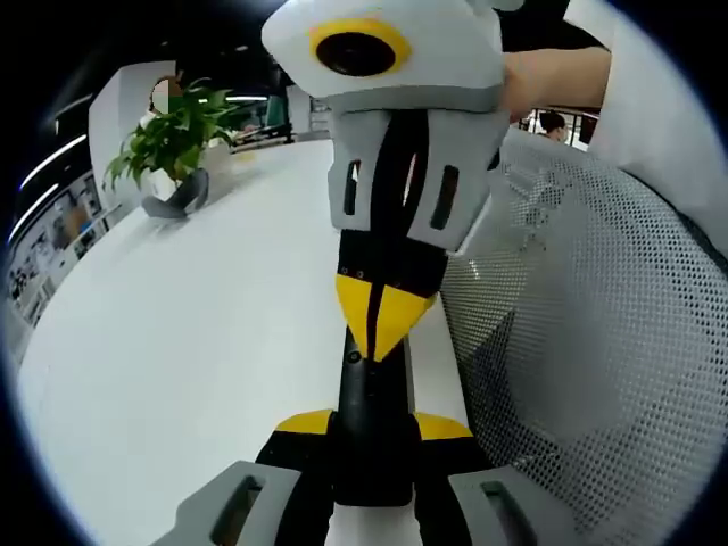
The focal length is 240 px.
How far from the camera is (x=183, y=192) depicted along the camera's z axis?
37.7cm

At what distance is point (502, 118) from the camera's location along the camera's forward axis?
0.06 meters

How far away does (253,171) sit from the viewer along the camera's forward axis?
2.044ft

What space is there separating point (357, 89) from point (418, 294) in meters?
0.09

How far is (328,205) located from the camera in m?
0.35

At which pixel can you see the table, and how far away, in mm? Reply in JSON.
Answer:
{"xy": [193, 341], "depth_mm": 157}

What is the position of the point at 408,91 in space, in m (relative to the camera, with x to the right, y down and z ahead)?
(0.011, -0.071, 0.063)

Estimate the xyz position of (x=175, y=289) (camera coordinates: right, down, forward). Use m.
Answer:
(-0.231, -0.003, 0.205)

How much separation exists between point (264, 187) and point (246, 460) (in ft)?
1.72

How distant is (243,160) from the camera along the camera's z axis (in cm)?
58.0

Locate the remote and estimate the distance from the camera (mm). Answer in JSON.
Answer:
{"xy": [371, 421], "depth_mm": 105}

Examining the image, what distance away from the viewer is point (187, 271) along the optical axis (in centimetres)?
23.0

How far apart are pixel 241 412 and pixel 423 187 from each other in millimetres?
160

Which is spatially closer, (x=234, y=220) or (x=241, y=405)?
(x=241, y=405)

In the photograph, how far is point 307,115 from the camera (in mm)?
4368

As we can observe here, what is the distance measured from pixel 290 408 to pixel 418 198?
134 mm

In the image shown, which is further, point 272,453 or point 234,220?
point 234,220

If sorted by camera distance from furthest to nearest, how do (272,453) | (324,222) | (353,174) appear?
(324,222)
(353,174)
(272,453)

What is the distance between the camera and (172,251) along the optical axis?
26.9 centimetres
